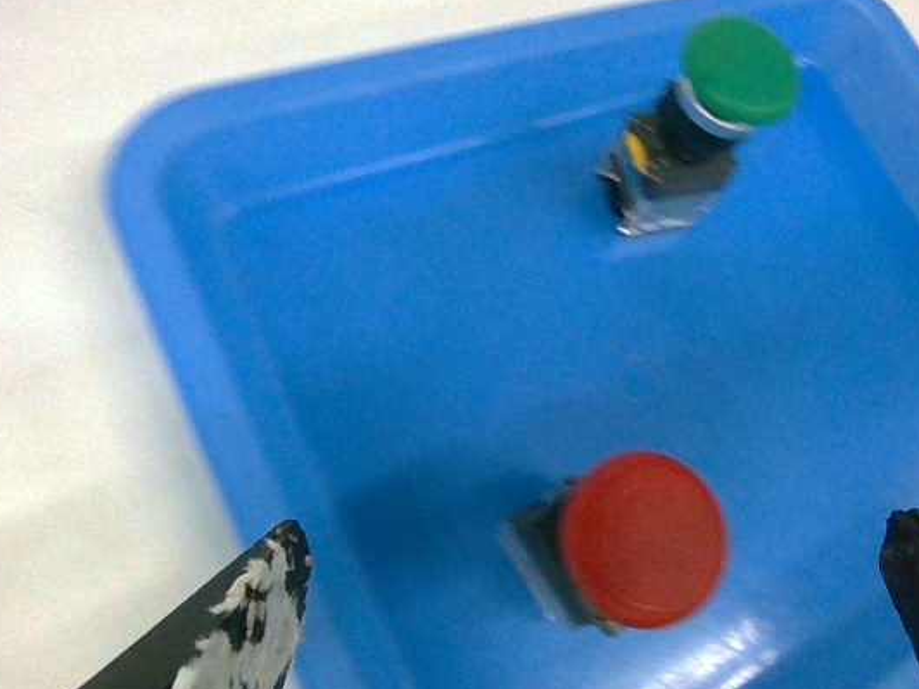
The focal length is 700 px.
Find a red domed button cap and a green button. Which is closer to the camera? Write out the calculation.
Red domed button cap: pixel (643, 527), depth ≈ 15.4 cm
Green button: pixel (740, 66), depth ≈ 20.5 cm
Compare the depths: 15.4 < 20.5
Closer to the camera: red domed button cap
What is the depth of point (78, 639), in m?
0.18
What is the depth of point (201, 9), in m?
0.25
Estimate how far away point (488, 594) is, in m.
0.21
